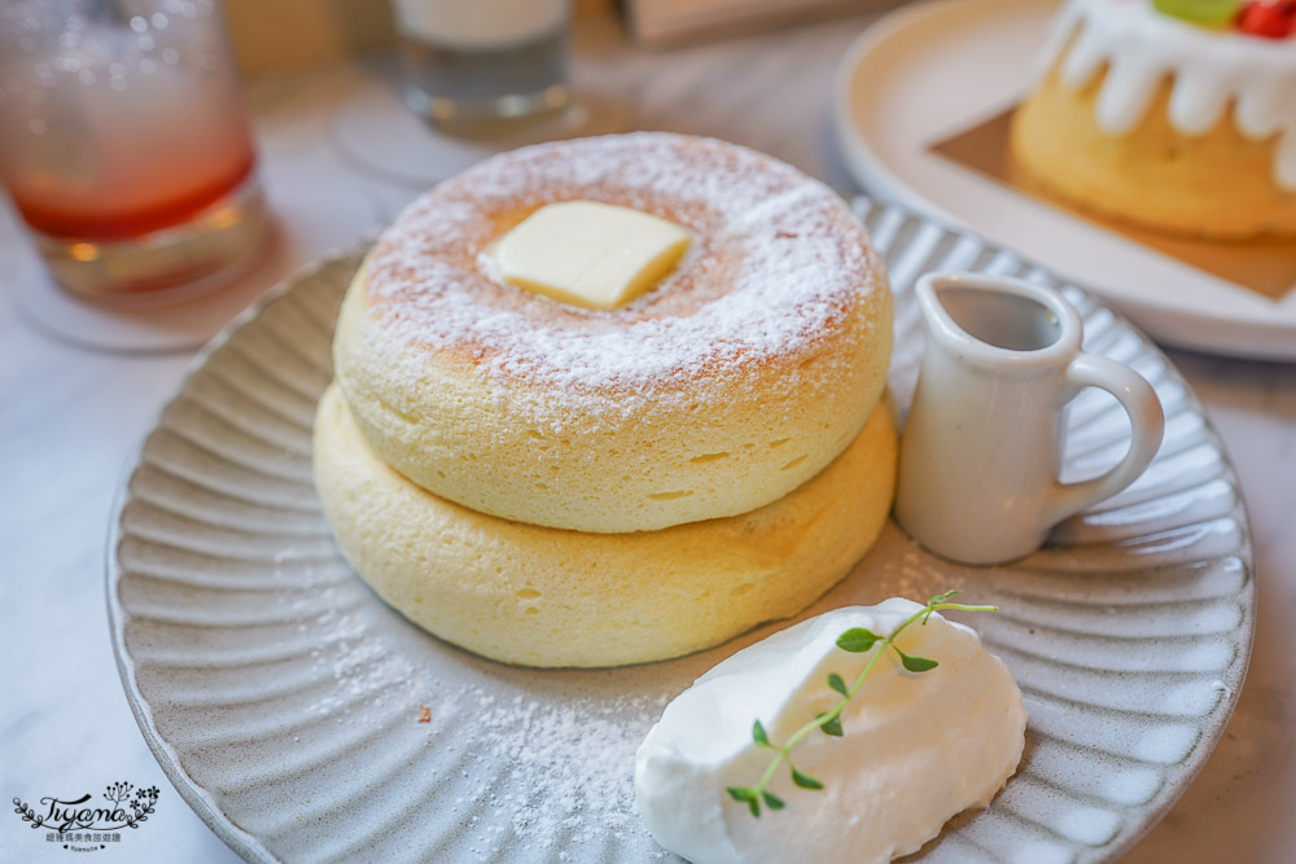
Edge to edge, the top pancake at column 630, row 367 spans 11 cm.
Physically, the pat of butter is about 4 cm in length.
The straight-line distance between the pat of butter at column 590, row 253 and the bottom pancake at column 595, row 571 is 7 cm.
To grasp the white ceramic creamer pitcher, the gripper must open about 6 cm.
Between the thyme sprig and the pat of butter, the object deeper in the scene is the pat of butter.
